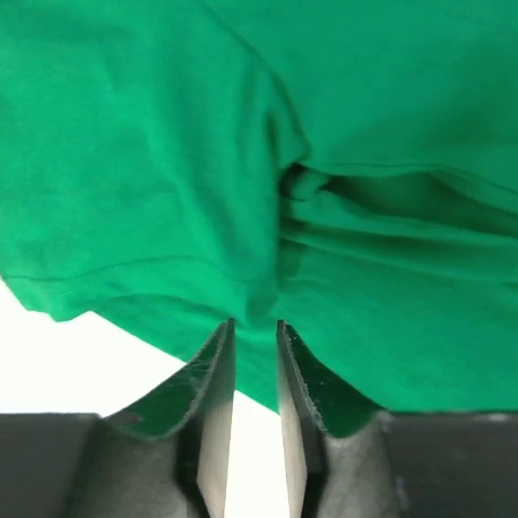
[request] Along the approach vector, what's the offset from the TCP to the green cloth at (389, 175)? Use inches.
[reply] 1.3 in
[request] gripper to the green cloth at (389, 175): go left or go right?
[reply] Right
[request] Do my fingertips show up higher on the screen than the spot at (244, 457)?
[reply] Yes
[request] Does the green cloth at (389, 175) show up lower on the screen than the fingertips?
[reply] No
